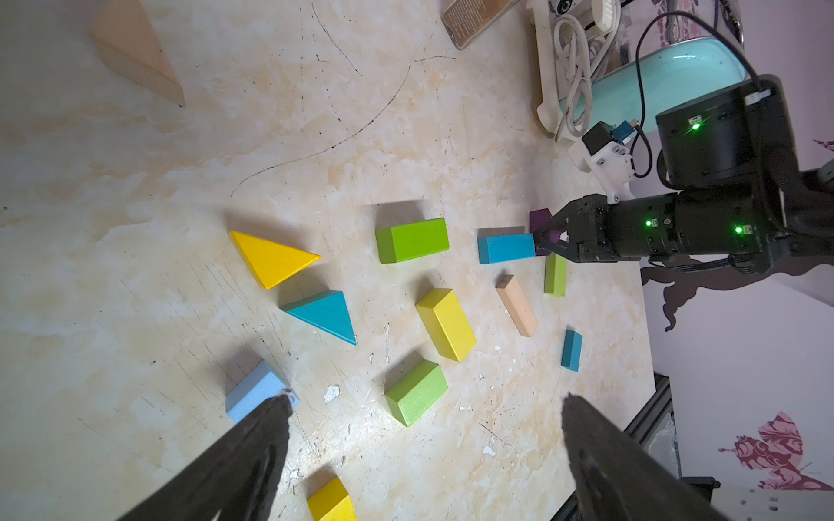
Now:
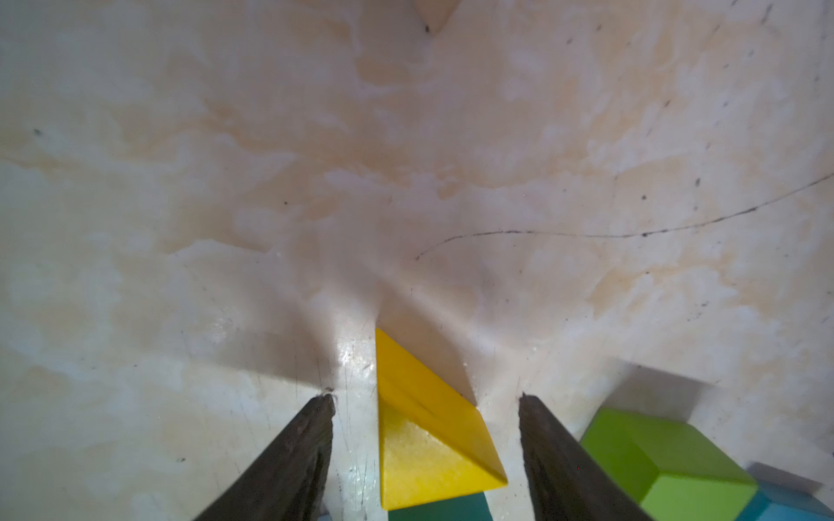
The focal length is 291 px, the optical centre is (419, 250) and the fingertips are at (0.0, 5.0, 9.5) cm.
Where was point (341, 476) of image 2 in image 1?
[258, 331]
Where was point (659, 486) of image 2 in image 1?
[395, 233]
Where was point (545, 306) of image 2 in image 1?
[309, 194]
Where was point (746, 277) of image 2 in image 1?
[394, 147]
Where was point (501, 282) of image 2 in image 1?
[280, 191]
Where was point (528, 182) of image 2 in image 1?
[263, 145]
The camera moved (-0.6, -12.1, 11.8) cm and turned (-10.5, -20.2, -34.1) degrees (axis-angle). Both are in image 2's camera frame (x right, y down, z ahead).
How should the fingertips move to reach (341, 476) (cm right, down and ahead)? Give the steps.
Same point in image 1: (258, 331)
Lens distortion: small
With the camera's turn undone = (258, 331) rotated by (10.5, 20.2, 34.1) degrees = (370, 210)
Disparity in y = 210 - 476 = -266 px
Pixels from centre = 210 - 250 = -40 px
Depth = (focal length * move down - pixels from centre * move ahead) / disparity = (291 * (-12.1) - (-40) * 11.8) / (-266) = (-3521.1 - (-472)) / (-266) = -3049.1 / (-266) = 11.5 cm
Right of the camera ~ -3.1 cm
Down from the camera ~ 8.4 cm
Offset = (right, down, depth) - fingertips = (-3.1, 8.4, 11.5) - (0.0, 5.0, 9.5) = (-3.1, 3.4, 2.0) cm
Between the fingers? no
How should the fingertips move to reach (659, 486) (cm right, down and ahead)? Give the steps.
Same point in image 1: (395, 233)
Lens distortion: small
With the camera's turn undone = (395, 233) rotated by (10.5, 20.2, 34.1) degrees = (526, 199)
Disparity in y = 199 - 486 = -287 px
Pixels from centre = 199 - 250 = -51 px
Depth = (focal length * move down - pixels from centre * move ahead) / disparity = (291 * (-12.1) - (-51) * 11.8) / (-287) = (-3521.1 - (-601.8)) / (-287) = -2919.3 / (-287) = 10.2 cm
Right of the camera ~ 8.4 cm
Down from the camera ~ 7.8 cm
Offset = (right, down, depth) - fingertips = (8.4, 7.8, 10.2) - (0.0, 5.0, 9.5) = (8.4, 2.8, 0.7) cm
Between the fingers? no
